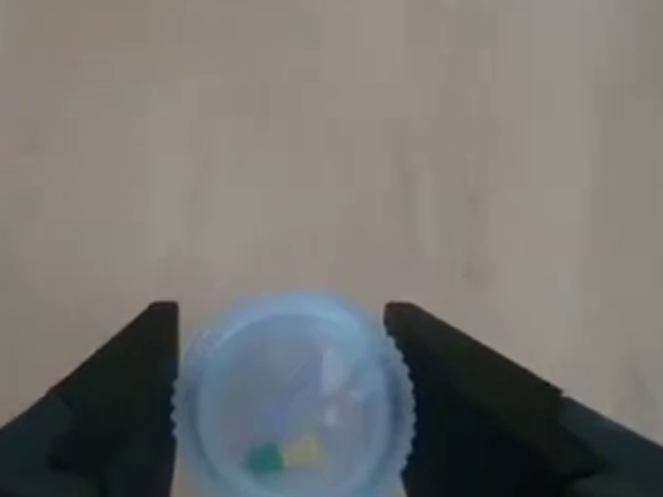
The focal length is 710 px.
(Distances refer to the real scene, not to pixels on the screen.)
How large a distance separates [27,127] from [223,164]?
0.045 m

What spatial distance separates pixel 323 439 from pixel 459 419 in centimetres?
1.8

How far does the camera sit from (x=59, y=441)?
6.3 cm

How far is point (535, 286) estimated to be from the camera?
17.4 centimetres

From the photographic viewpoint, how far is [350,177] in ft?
0.546

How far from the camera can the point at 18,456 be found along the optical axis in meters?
0.060

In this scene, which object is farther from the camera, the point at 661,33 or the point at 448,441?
the point at 661,33

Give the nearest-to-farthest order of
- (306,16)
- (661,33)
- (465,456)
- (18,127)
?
(465,456), (18,127), (306,16), (661,33)

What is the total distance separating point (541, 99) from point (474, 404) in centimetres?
12.2

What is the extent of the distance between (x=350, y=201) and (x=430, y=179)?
2.1cm

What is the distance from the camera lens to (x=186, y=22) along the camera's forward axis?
162mm

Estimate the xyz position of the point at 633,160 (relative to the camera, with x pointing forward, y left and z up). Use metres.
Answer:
(0.187, -0.073, 0.022)

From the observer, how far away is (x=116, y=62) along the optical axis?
0.156 m

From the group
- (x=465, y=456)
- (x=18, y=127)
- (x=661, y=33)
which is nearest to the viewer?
(x=465, y=456)

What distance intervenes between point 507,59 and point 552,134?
22 millimetres

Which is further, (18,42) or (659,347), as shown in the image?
(659,347)

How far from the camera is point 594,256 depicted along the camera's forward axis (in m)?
0.179

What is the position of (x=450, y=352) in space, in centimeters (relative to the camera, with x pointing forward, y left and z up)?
(9.3, -1.4, -1.3)

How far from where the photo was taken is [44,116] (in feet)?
0.491

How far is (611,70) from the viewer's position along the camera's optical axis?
0.191 m

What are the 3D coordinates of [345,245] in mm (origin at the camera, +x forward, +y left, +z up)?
(163, -2, 1)

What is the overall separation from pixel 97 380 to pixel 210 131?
0.302 feet

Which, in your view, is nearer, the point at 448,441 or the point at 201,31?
the point at 448,441
